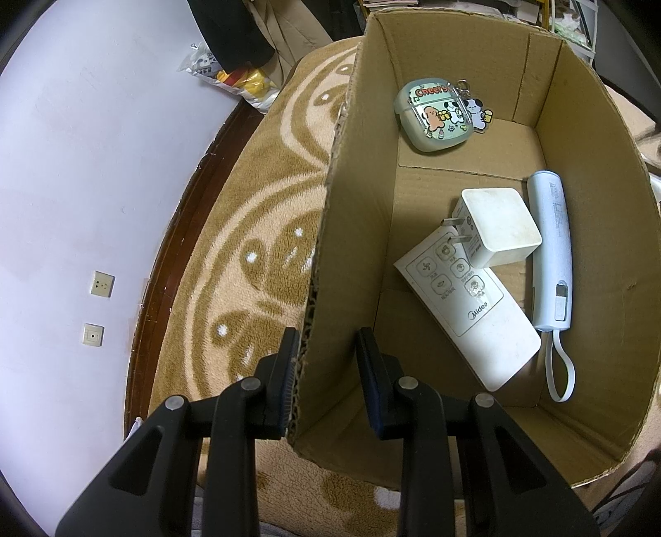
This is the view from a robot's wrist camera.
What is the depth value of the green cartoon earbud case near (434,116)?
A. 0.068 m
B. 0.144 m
B
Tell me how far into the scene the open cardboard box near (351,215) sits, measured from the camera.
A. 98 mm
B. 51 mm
A
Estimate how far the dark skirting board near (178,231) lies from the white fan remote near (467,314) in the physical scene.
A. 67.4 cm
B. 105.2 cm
B
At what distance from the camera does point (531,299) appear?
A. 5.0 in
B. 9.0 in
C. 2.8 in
A
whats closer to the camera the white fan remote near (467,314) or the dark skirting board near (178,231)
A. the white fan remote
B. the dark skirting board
A
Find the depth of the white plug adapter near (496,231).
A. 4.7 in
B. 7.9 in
A
